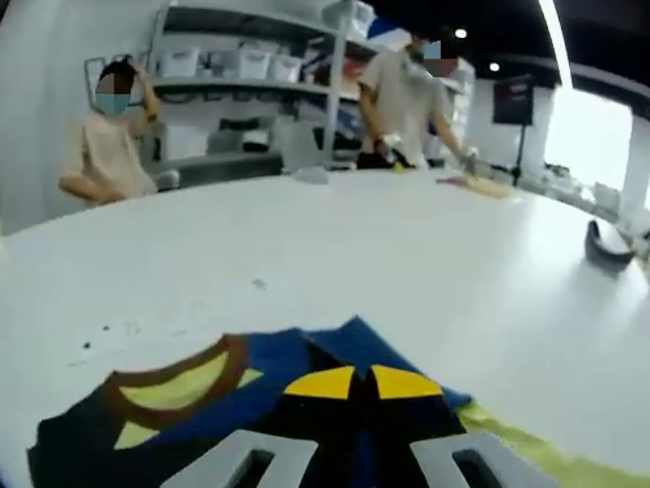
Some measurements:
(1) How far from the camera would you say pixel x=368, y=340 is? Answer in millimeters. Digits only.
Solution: 251
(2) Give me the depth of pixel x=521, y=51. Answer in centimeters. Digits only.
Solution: 299.4
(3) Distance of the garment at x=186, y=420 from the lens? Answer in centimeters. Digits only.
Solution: 15.8
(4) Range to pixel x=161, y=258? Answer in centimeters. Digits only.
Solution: 38.5
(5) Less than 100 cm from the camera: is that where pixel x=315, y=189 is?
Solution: yes
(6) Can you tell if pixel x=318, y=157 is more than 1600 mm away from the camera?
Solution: yes
